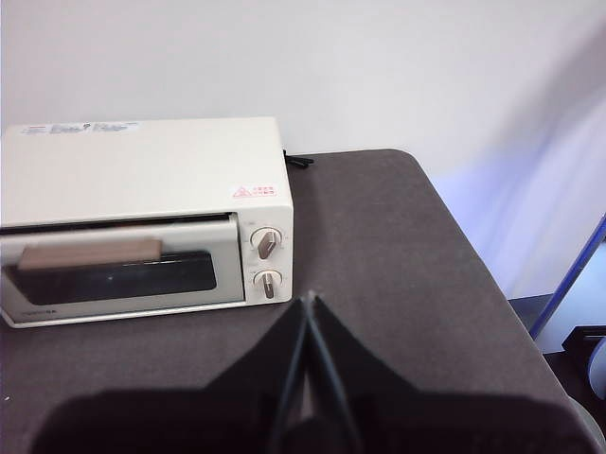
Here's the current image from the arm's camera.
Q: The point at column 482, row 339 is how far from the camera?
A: 61.0 cm.
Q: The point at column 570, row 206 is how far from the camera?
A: 122.8 cm.
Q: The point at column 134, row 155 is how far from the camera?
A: 53.3 cm.
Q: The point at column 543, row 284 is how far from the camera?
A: 150.1 cm.
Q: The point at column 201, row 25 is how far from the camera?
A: 71.1 cm.
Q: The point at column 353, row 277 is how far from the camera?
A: 67.9 cm.
